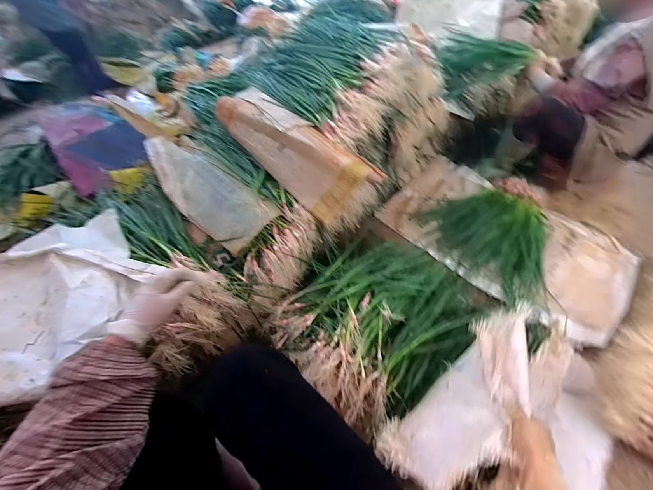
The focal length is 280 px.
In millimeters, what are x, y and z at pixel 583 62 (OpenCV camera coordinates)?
(966, -688, 1050)

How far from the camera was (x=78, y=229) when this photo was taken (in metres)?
0.746

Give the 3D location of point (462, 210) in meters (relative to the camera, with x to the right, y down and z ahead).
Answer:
(0.584, -0.148, 1.199)

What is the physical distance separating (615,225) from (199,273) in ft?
5.144

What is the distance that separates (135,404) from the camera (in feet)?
1.260

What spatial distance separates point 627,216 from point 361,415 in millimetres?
1345

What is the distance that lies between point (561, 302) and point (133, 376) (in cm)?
119.4

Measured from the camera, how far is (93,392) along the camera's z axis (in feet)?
1.127

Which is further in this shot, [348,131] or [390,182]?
[390,182]

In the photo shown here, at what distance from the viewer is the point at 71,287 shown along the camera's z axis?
2.047ft

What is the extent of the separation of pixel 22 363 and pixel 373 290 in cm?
79.1

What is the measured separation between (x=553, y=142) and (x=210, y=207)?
4.220 ft

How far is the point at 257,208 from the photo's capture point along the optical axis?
779mm

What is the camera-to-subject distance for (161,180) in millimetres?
856

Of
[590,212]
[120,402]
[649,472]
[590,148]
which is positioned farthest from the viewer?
[590,212]

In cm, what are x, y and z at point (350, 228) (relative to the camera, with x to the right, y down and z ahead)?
(9.0, -6.0, 103.9)

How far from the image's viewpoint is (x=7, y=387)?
523 millimetres

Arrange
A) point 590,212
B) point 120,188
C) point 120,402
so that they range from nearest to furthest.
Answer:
point 120,402
point 120,188
point 590,212

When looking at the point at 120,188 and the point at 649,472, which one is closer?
the point at 649,472

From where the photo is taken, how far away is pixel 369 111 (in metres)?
0.875

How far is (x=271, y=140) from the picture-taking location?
89.9 cm

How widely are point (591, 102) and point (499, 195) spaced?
42.6cm
